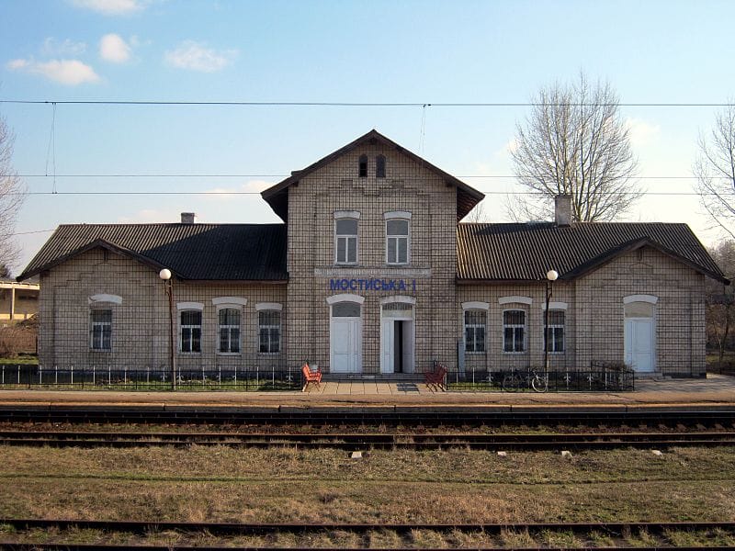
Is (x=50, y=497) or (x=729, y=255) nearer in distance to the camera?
(x=50, y=497)

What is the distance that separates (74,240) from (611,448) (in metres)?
22.2

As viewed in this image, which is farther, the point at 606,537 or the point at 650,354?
the point at 650,354

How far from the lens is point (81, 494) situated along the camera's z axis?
1074 cm

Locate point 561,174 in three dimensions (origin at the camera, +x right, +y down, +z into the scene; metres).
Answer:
(11.71, -6.06, 40.91)

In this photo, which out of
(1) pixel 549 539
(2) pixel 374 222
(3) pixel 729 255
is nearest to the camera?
(1) pixel 549 539

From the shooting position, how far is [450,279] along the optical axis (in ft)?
80.6

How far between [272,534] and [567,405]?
428 inches

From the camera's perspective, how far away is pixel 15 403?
18.1 meters

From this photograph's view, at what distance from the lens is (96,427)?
16234 mm

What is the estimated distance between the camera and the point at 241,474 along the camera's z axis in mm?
12148

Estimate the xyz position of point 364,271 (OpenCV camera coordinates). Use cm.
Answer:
(-12, -15, 2458)

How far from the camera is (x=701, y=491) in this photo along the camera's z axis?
11.1 m

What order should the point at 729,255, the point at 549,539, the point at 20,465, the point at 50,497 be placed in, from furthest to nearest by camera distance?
the point at 729,255, the point at 20,465, the point at 50,497, the point at 549,539

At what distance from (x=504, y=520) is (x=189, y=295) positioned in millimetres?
18028

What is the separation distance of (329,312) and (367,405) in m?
7.18

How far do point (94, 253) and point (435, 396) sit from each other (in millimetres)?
13901

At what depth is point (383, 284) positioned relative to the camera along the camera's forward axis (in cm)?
2455

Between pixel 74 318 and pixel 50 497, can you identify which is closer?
pixel 50 497

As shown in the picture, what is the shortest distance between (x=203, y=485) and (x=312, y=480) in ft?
6.06

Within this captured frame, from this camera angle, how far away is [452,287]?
80.5ft

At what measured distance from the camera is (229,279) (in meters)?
24.6

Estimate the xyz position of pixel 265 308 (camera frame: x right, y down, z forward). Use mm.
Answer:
(-3744, 1203, 25031)
